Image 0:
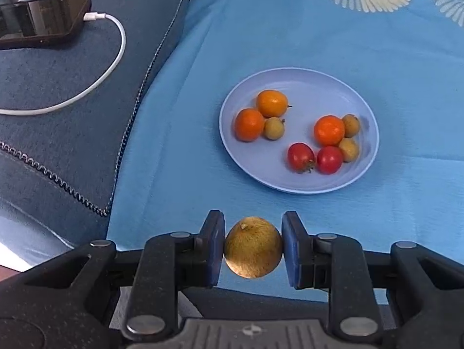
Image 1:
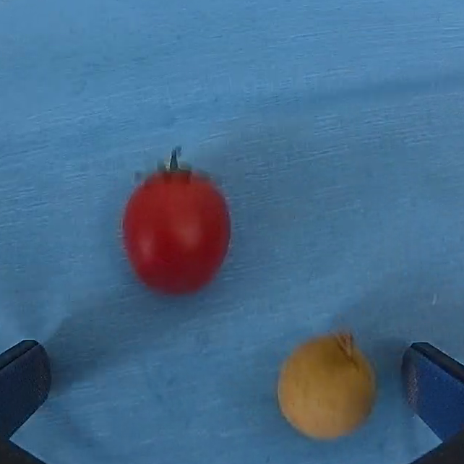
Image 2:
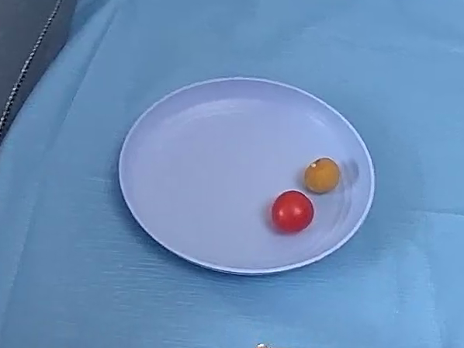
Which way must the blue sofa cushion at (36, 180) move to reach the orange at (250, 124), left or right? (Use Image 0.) right
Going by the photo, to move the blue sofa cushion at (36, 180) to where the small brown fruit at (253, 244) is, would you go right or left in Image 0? right
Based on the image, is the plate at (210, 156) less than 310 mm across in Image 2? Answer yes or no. yes
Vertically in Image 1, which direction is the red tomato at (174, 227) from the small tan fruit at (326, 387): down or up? up
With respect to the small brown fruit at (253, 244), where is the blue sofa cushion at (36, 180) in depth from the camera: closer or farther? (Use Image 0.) farther
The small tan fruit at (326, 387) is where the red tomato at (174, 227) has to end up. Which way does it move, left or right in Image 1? right
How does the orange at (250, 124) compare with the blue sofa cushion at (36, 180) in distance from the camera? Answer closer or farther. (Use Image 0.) farther
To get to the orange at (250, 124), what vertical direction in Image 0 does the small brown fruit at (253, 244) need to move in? up
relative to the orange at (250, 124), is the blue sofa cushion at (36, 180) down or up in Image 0 down
